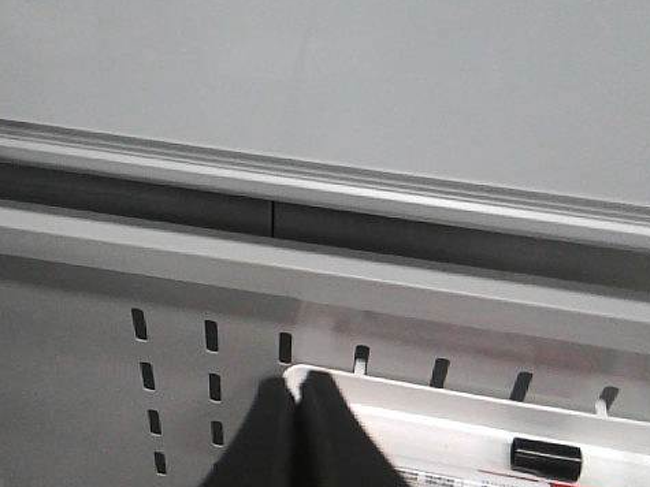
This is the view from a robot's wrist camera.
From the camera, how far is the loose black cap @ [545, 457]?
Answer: 13.7 in
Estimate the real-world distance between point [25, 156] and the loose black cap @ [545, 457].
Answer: 11.4 in
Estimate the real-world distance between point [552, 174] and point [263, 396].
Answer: 7.8 in
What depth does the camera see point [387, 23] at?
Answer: 9.4 in
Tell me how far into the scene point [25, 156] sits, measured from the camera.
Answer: 11.6 in
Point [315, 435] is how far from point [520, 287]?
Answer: 9.3 in
